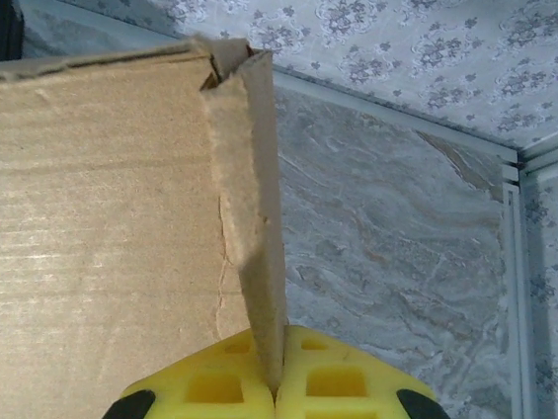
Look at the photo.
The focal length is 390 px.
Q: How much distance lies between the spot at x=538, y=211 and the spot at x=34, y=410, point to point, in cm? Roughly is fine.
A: About 65 cm
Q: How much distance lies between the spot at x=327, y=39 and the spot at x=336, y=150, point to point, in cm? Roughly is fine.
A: About 13 cm
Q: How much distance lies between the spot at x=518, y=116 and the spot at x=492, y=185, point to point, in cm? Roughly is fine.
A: About 10 cm
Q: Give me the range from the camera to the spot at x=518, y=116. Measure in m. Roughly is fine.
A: About 0.52 m
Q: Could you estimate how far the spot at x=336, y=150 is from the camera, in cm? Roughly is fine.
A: About 47 cm
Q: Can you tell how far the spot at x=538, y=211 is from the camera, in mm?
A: About 577 mm
